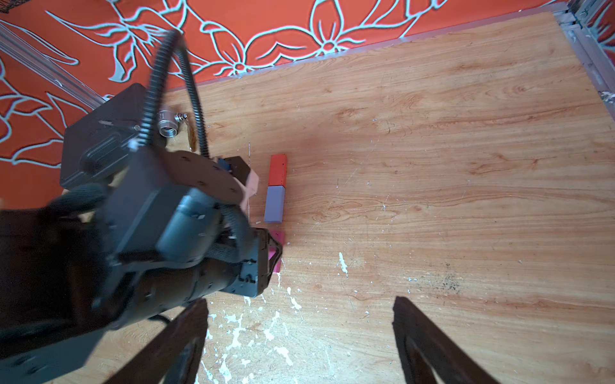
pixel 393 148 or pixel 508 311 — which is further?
pixel 393 148

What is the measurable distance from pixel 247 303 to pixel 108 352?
26.7 centimetres

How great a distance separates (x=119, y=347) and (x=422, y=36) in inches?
31.20

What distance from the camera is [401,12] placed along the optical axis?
1.451 feet

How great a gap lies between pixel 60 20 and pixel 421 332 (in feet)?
2.710

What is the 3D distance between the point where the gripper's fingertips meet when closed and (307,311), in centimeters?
25.1

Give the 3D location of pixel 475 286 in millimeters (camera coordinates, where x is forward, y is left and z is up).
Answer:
(274, -224, -119)

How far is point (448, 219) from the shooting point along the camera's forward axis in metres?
0.311

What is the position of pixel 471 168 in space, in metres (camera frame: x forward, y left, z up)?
(0.327, -0.260, 0.026)

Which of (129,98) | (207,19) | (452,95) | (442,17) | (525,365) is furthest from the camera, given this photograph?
(129,98)

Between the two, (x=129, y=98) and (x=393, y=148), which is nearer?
(x=393, y=148)

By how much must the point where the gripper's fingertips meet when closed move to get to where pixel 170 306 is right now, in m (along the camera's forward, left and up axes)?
(0.064, 0.097, -0.032)

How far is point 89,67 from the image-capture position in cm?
59.1

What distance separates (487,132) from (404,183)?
0.151 metres

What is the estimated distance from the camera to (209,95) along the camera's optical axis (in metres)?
0.561

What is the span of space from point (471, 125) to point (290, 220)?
33.3 centimetres

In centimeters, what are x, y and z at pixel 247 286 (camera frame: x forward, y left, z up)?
(22.7, 5.7, -9.8)

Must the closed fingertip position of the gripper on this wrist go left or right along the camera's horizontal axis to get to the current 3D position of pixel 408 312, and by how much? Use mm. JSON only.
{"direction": "right", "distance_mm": 41}

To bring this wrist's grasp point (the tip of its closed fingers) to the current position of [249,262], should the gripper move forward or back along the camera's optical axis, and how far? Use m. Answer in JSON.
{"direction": "forward", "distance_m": 0.130}

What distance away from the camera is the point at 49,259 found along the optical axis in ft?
0.397

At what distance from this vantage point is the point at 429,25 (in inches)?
17.91

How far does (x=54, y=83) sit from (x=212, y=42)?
482mm

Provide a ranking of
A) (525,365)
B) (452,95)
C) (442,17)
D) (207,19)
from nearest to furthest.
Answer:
(525,365)
(452,95)
(442,17)
(207,19)

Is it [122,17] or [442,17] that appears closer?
[442,17]

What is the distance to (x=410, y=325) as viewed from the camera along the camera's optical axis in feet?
0.268

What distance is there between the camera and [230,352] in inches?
12.67

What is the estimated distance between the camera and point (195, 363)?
0.279 feet
